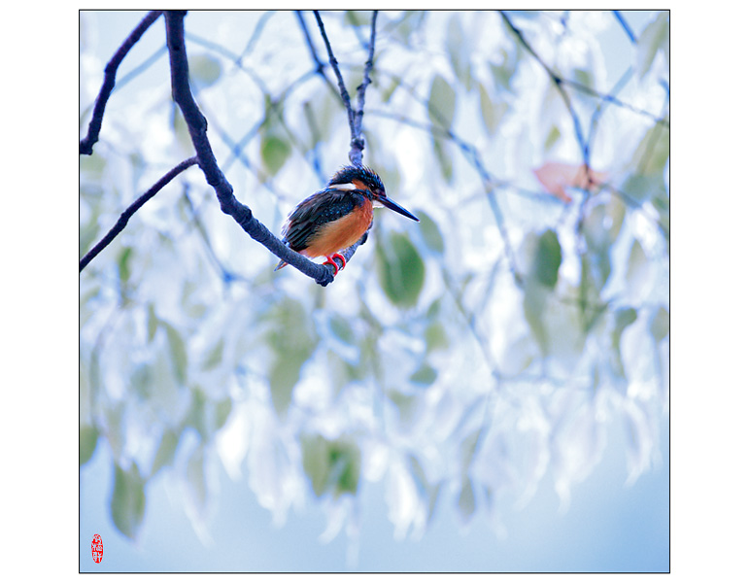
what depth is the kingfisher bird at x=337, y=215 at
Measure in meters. about 0.860 m
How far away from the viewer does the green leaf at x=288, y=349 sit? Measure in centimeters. about 95.2 cm
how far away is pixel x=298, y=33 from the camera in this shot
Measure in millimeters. about 984 mm
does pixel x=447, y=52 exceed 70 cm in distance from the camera yes
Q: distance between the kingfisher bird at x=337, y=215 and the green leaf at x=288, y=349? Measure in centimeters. about 17.7 cm
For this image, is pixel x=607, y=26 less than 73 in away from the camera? yes
